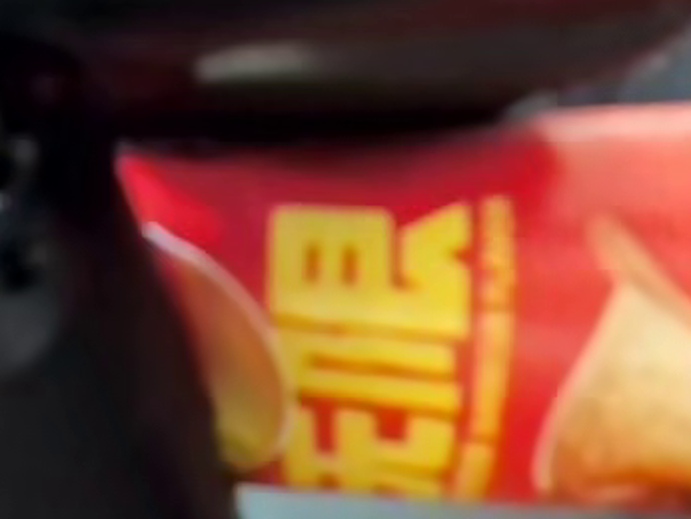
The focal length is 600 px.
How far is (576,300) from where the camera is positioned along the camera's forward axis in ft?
0.290

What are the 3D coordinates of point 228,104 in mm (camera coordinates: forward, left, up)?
(65, 13, 17)

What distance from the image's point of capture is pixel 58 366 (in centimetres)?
6.5

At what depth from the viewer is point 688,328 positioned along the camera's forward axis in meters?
0.090

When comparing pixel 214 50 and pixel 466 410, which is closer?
pixel 214 50

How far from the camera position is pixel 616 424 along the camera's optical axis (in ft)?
0.284

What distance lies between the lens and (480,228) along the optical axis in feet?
0.278

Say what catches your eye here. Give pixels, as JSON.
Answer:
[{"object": "red can", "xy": [562, 318]}]

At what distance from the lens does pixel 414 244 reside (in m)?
0.083

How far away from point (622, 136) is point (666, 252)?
1.8 centimetres

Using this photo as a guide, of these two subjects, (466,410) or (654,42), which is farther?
(466,410)

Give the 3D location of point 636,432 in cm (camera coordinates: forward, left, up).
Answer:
(8.6, -3.9, -2.4)

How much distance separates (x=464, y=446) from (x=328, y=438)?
0.020m

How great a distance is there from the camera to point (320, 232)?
81mm

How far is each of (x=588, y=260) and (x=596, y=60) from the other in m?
0.031

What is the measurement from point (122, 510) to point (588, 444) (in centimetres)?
6.4

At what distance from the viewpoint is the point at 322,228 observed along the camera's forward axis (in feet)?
0.266
